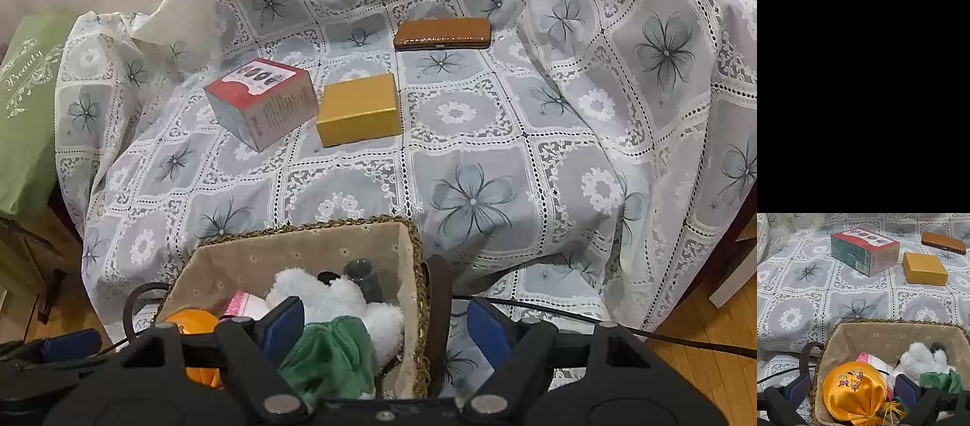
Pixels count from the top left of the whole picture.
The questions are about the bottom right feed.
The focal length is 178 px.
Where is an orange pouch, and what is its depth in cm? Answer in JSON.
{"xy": [854, 392], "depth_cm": 19.8}
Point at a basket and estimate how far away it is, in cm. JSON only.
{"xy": [968, 347], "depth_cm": 25.1}
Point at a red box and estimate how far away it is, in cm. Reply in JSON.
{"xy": [866, 250], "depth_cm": 32.4}
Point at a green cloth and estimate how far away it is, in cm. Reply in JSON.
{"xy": [939, 380], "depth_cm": 20.3}
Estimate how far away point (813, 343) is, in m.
0.243
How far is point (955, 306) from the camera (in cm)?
30.4
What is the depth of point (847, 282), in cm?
36.1
